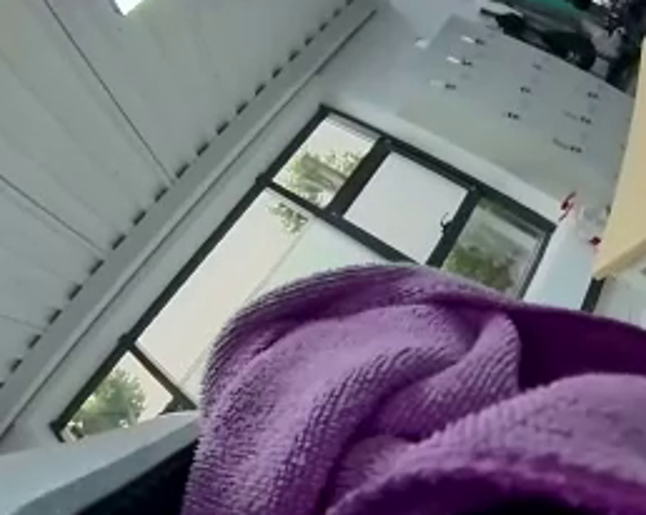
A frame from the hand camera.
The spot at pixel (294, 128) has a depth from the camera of 303 centimeters.
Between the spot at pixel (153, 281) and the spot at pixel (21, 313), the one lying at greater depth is the spot at pixel (153, 281).
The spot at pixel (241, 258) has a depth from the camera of 275 centimeters.
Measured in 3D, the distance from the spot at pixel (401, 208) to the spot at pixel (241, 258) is 127 centimeters.
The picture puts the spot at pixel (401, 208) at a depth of 289 centimeters.
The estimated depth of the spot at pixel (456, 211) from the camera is 287 centimeters.
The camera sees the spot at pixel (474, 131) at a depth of 248 centimeters.
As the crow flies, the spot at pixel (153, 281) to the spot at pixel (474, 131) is 251 centimeters.
